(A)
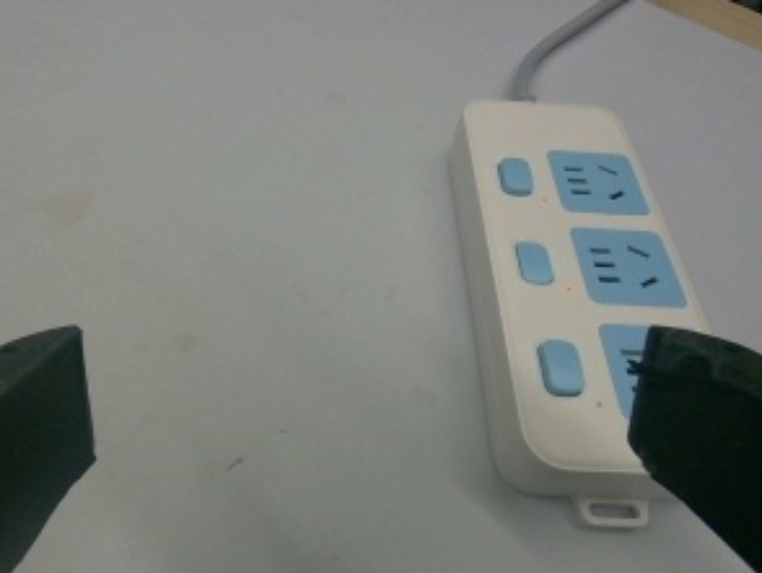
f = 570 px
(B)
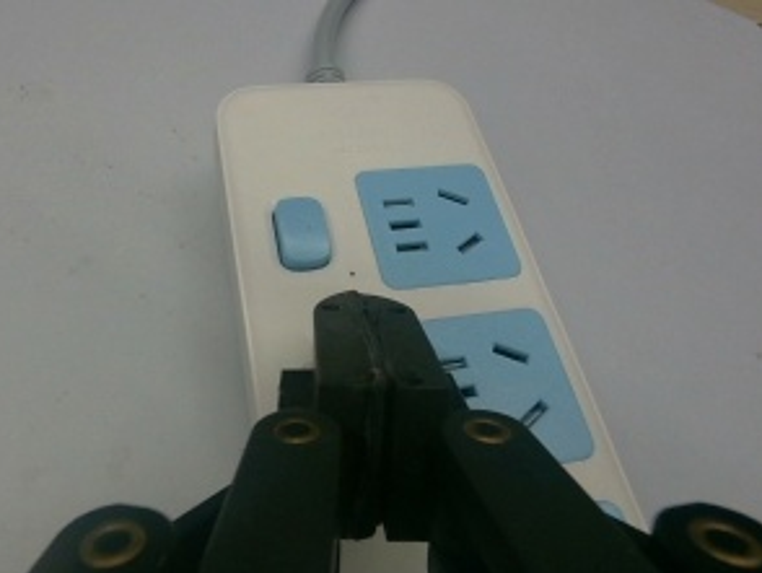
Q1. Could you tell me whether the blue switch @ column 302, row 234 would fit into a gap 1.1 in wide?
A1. yep

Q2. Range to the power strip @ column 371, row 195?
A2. about 5.3 in

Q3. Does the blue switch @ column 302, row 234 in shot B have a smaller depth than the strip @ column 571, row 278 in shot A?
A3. yep

